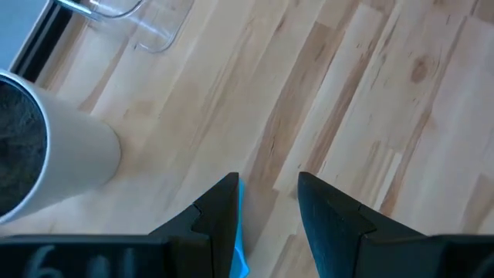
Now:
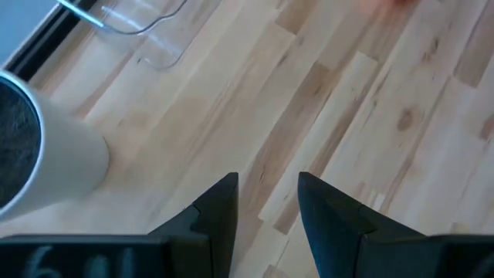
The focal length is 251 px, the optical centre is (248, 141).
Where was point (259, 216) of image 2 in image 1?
[274, 187]
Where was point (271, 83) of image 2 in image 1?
[271, 51]
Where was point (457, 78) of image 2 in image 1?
[475, 17]
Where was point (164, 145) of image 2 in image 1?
[172, 128]
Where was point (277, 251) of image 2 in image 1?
[296, 220]
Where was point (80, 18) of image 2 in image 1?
[72, 11]
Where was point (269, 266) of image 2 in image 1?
[289, 235]
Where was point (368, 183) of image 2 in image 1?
[384, 142]
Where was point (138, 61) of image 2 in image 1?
[134, 47]
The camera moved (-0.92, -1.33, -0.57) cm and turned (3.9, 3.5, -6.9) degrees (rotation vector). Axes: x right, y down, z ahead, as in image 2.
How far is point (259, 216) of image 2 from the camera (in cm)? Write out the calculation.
In image 1: (274, 187)
Lens distortion: small
With the camera's turn undone = (274, 187) rotated by (-3.9, -3.5, 6.9) degrees = (252, 207)
Parallax in y = 207 - 216 = -9 px, too small to triangulate
Depth ≈ 32.5 cm
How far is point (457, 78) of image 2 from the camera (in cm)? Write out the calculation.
In image 1: (475, 17)
Lens distortion: small
With the camera's turn undone = (475, 17) rotated by (-3.9, -3.5, 6.9) degrees = (454, 68)
Parallax in y = 68 - 78 = -10 px
Pixels from centre = 68 - 141 = -73 px
Depth = (focal length · move down - pixels from centre · move ahead) / parallax = (251 · (-1.33) - (-73) · (-0.57)) / (-10) = (-333.83 - 41.61) / (-10) = -375.44 / (-10) = 37.5 cm
